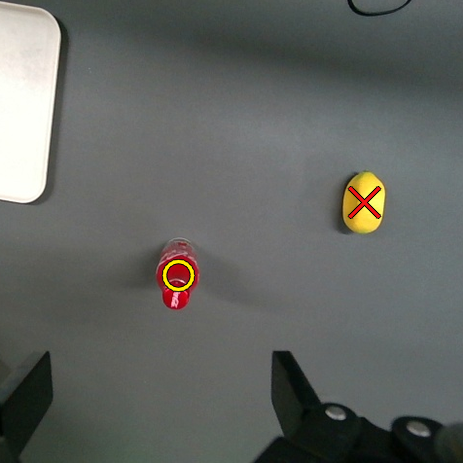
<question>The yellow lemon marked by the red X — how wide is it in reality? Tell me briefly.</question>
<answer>I'd put it at 56 millimetres.</answer>
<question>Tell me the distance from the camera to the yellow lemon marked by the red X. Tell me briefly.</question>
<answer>Roughly 502 millimetres.</answer>
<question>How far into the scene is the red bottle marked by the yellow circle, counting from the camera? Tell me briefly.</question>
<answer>409 millimetres, roughly.</answer>
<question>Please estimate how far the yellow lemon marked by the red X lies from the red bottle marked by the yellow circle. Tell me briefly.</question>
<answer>They're about 279 millimetres apart.</answer>
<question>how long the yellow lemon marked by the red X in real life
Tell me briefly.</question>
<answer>87 millimetres or so.</answer>
